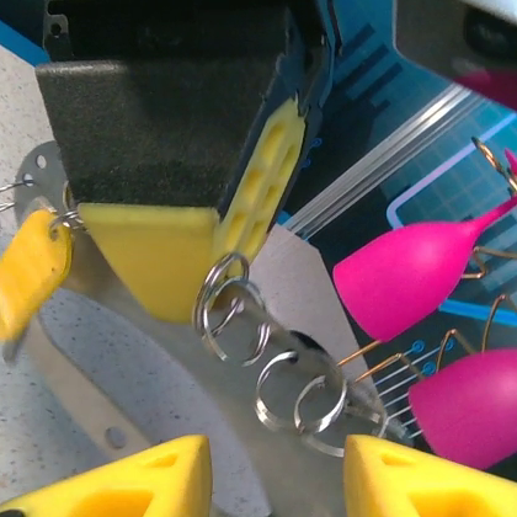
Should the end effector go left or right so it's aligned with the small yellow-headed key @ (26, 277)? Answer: Left
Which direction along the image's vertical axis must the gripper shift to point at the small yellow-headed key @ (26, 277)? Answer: Up
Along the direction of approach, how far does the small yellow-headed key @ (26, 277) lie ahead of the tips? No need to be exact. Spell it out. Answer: Forty-eight millimetres
